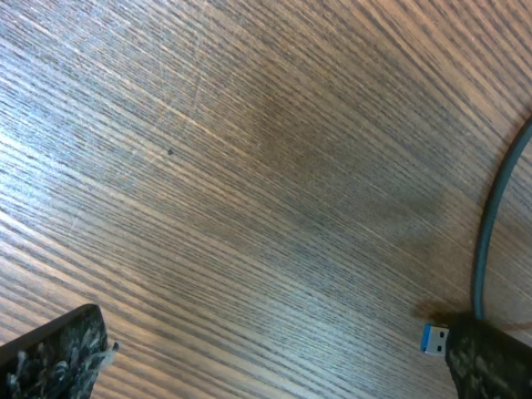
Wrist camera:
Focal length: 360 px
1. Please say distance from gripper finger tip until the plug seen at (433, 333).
approx. 10.2 cm
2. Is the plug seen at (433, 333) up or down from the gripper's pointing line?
down
